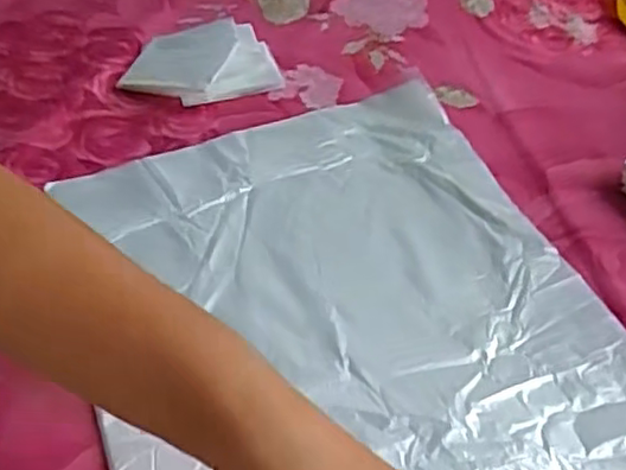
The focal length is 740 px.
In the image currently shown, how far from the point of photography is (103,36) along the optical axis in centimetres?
66.3

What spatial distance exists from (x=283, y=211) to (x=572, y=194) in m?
0.200

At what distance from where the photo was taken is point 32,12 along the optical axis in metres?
0.686

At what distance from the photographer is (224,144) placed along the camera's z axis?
1.842 ft

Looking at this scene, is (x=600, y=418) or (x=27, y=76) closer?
(x=600, y=418)

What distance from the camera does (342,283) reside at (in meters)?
0.478

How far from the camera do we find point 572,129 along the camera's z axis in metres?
0.579

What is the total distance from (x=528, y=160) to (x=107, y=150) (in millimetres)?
315

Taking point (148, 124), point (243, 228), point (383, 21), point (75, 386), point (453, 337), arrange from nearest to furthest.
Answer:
point (75, 386) < point (453, 337) < point (243, 228) < point (148, 124) < point (383, 21)

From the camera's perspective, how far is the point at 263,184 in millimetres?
538

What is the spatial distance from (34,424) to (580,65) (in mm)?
501

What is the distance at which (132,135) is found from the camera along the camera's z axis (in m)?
0.581

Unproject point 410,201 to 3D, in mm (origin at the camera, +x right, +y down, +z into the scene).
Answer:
(66, -23, 526)

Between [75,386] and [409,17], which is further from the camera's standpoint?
[409,17]

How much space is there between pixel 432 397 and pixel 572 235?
166mm

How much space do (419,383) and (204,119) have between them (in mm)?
284

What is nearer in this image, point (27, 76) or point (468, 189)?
point (468, 189)

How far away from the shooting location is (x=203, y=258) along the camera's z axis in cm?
49.0

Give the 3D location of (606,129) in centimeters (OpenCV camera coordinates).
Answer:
(21.5, -7.6, 58.0)

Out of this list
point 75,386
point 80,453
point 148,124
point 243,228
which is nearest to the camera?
point 75,386

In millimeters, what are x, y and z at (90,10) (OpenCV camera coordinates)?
(-209, -209, 693)

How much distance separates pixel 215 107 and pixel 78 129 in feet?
0.359

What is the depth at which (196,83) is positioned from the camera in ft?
1.914
